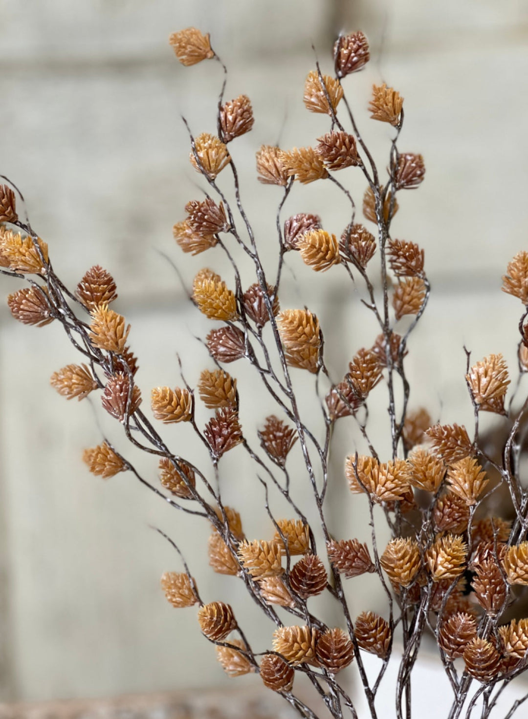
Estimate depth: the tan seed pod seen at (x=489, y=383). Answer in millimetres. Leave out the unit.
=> 458
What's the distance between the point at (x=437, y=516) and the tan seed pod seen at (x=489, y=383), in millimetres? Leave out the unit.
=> 71
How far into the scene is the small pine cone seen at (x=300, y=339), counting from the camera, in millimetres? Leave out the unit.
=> 447
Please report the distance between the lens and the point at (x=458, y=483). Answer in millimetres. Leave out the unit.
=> 460
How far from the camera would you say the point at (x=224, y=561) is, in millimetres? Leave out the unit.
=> 514
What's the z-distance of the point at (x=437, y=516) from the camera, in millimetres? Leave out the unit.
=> 488
